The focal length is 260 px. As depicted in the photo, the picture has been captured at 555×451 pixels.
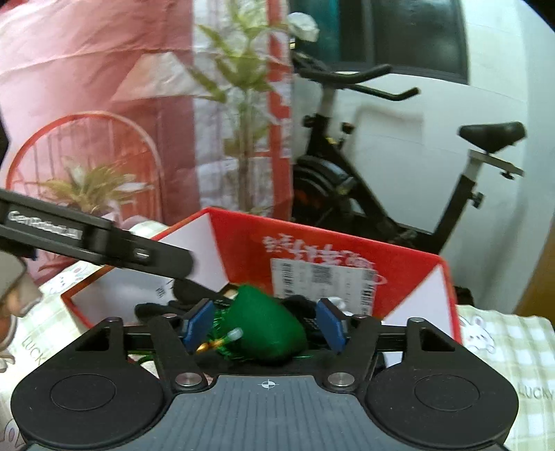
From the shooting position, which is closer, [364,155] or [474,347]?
[474,347]

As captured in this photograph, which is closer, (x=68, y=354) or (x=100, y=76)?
(x=68, y=354)

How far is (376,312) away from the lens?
11.26 inches

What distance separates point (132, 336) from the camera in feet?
0.255

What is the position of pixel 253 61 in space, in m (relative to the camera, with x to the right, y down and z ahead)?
(-0.040, -0.565, 0.669)

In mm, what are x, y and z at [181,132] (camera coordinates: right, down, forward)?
(-224, -288, 610)

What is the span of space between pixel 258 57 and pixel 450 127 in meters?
0.796

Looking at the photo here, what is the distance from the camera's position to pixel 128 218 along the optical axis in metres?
0.586

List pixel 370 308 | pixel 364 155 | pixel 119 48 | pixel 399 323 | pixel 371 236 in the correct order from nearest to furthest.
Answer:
pixel 399 323 < pixel 370 308 < pixel 119 48 < pixel 371 236 < pixel 364 155

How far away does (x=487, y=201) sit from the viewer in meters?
0.765

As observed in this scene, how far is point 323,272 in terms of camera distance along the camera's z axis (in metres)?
0.300

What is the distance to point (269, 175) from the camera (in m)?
0.890

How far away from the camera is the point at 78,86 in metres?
0.368

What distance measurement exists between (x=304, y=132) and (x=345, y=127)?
0.644 feet

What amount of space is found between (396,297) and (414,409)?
10.15 inches

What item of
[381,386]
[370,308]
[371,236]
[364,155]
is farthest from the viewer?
[364,155]

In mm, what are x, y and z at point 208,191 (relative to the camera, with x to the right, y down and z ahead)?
(-171, -151, 748)

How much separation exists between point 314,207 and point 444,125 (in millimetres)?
684

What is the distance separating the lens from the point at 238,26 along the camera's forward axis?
1.888 feet

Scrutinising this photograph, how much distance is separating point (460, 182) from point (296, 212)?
0.691 meters

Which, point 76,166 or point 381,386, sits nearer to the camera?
point 381,386

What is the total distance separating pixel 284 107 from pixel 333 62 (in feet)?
2.283

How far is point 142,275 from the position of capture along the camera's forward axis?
25.3 centimetres
